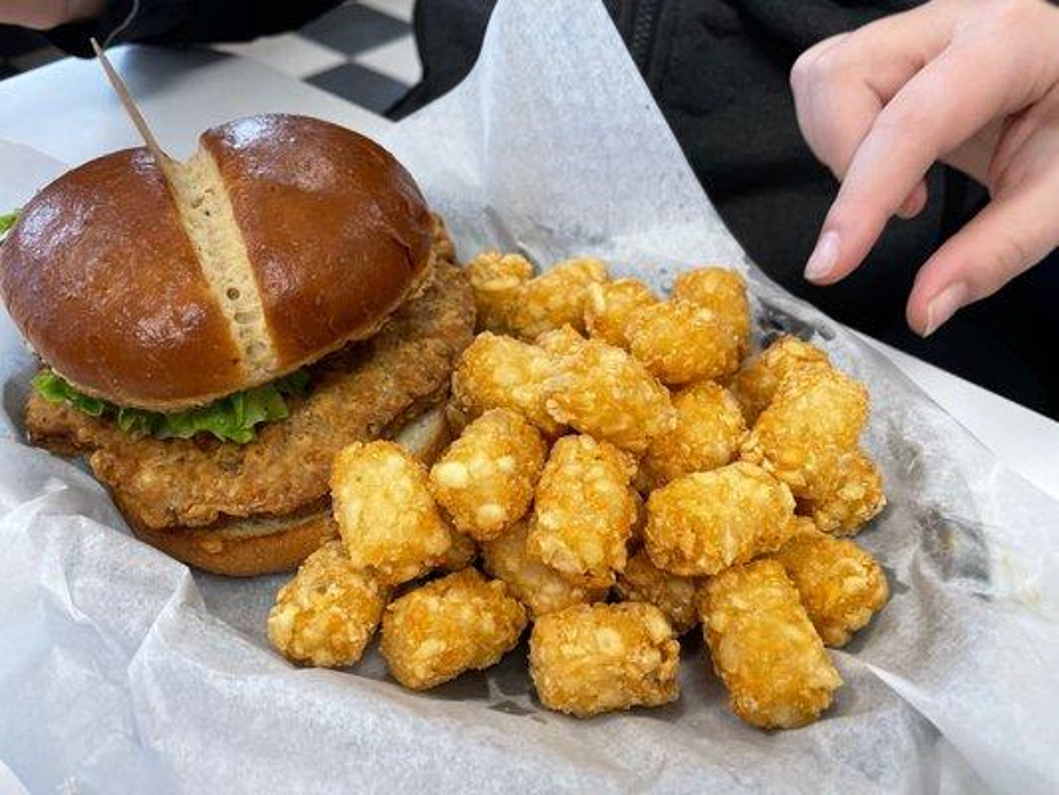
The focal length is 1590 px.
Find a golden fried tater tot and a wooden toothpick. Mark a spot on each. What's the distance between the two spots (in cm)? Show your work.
Golden fried tater tot: at (765, 646), depth ≈ 32.8 cm
Wooden toothpick: at (132, 108), depth ≈ 35.7 cm
Gap across the image ≈ 18.1 cm
Depth gap = 35.7 − 32.8 = 2.9 cm
Distance = √(gap across the image² + depth gap²) = √(18.1² + 2.9²) = 18.3 cm
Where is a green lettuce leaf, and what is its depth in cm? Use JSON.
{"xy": [187, 422], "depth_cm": 36.8}
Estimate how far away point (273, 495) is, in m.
0.361
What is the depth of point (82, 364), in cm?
35.4
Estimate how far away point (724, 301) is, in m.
0.400
